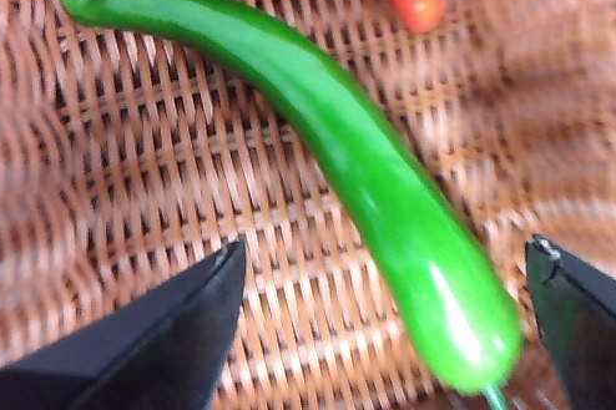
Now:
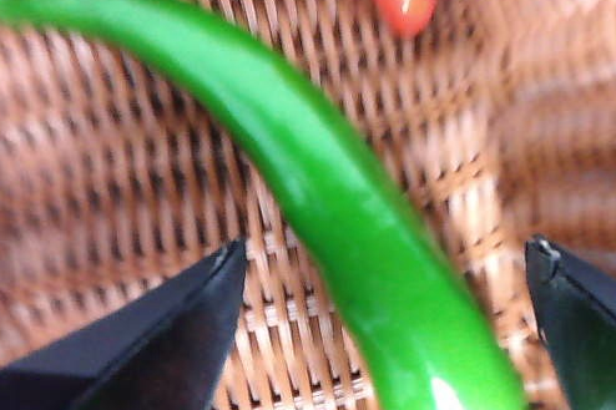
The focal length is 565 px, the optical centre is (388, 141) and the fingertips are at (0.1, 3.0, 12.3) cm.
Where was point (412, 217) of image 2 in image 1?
[431, 181]
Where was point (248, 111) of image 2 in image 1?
[299, 94]
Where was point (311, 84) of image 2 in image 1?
[346, 71]
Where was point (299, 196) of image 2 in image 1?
[343, 163]
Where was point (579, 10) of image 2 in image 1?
[563, 12]
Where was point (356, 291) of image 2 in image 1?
[389, 240]
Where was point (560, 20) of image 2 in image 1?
[547, 20]
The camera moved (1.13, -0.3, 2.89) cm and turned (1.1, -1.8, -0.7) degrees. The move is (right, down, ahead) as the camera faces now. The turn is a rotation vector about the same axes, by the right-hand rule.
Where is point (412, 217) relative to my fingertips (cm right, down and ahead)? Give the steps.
Same point in image 1: (431, 181)
Lens distortion: small
Without the rotation = (431, 181) rotated by (-1.1, 1.8, 0.7) degrees = (448, 193)
Disparity in x = 448 - 412 = 36 px
Pixels from centre = 448 - 388 = 60 px
Depth = (focal length * move right - pixels from centre * move ahead) / disparity = (565 * 1.13 - 60 * 2.89) / 36 = (638.45 - 173.4) / 36 = 465.05 / 36 = 12.9 cm
Right of the camera = (x - centre x) * depth / focal length = (412 - 388) * 12.9 / 565 = 0.5 cm
Down from the camera = (y - centre y) * depth / focal length = (217 - 141) * 12.9 / 565 = 1.7 cm
From the fingertips = (right, down, depth) - fingertips = (0.5, 1.7, 12.9) - (0.1, 3.0, 12.3) = (0.4, -1.3, 0.6) cm
Between the fingers? maybe
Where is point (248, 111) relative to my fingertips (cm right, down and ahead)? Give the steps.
Same point in image 1: (299, 94)
Lens distortion: small
Without the rotation = (299, 94) rotated by (-1.1, 1.8, 0.7) degrees = (318, 104)
Disparity in x = 318 - 248 = 70 px
Pixels from centre = 318 - 388 = -70 px
Depth = (focal length * move right - pixels from centre * move ahead) / disparity = (565 * 1.13 - (-70) * 2.89) / 70 = (638.45 - (-202.3)) / 70 = 840.75 / 70 = 12.0 cm
Right of the camera = (x - centre x) * depth / focal length = (248 - 388) * 12.0 / 565 = -3.0 cm
Down from the camera = (y - centre y) * depth / focal length = (111 - 141) * 12.0 / 565 = -0.6 cm
From the fingertips = (right, down, depth) - fingertips = (-3.0, -0.6, 12.0) - (0.1, 3.0, 12.3) = (-3.1, -3.6, -0.3) cm
Between the fingers? no
